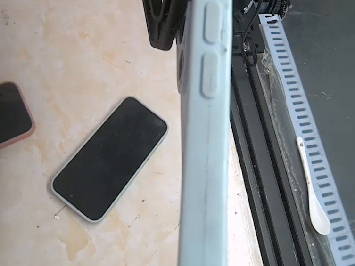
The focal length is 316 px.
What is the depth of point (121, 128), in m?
0.408
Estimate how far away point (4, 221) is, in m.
0.351
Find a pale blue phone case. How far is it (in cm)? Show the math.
Location: (206, 145)
Endpoints: (182, 154), (228, 155)
Apparent size = √((228 - 182)² + (155 - 154)²) = 46 px
Actual size ≈ 1.1 cm
Distance = focal length × actual size / apparent size = 316 × 1.1 / 46 = 7.6 cm
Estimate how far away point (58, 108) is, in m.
0.410
